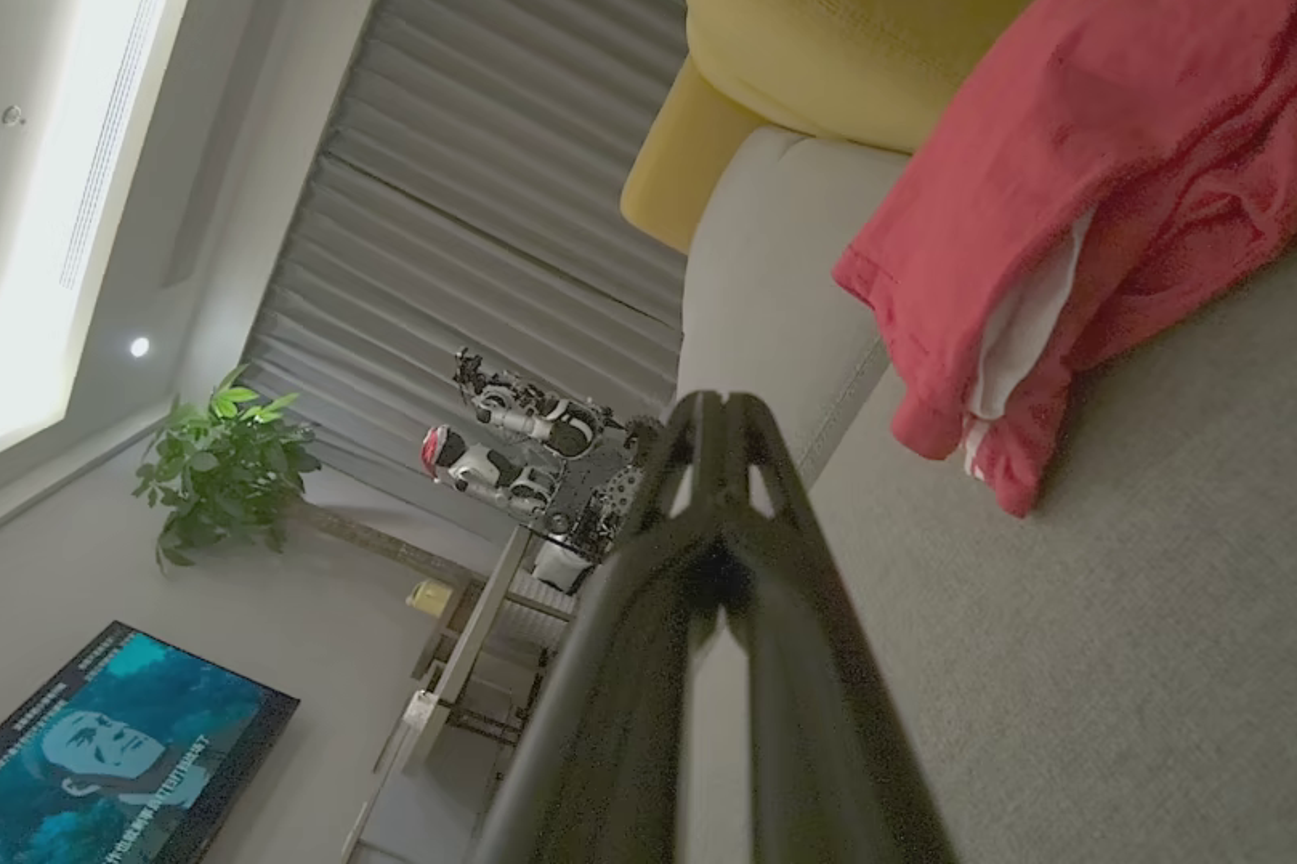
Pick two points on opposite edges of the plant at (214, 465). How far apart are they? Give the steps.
Physical size ~ 67.7 cm
Edge pixels: (138, 478), (309, 451)
Size in the image = sqrt((309 - 138)**2 + (478 - 451)**2) = 173 px
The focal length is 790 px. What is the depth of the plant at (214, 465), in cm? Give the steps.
Distance = focal length * physical size / size in the image = 790 * 67.7 / 173 = 309.2 cm
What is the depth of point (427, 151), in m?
3.726
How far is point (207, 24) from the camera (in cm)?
295.0
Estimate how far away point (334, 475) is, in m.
4.082
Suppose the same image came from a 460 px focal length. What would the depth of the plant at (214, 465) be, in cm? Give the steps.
Distance = focal length * physical size / size in the image = 460 * 67.7 / 173 = 180.0 cm
